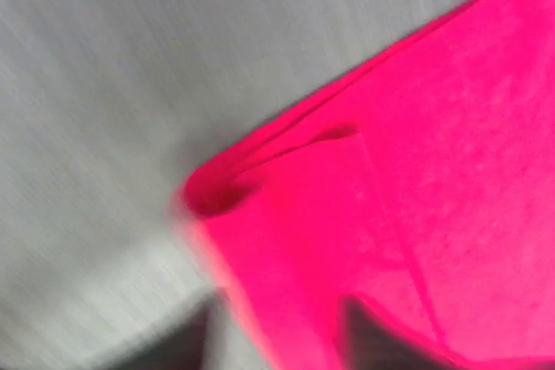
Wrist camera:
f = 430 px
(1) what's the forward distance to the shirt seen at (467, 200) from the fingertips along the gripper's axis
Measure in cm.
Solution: Roughly 9.5 centimeters ahead of the tips.
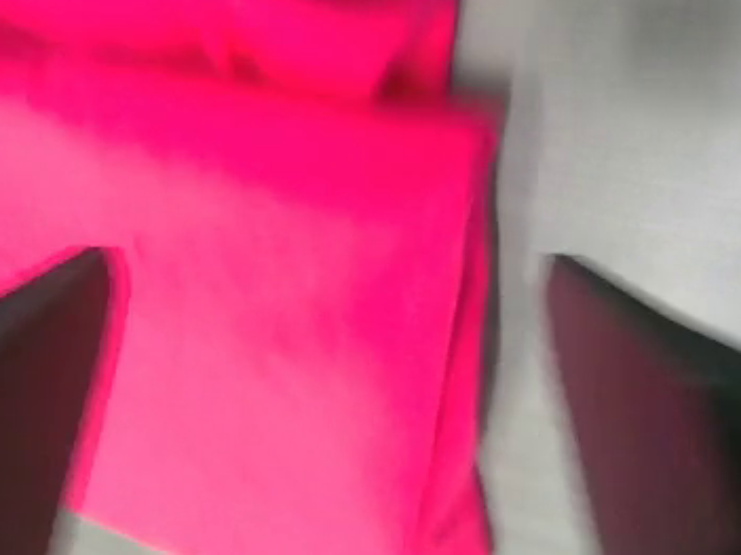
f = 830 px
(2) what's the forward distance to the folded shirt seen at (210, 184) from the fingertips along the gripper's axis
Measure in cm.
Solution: Roughly 5.8 centimeters ahead of the tips.
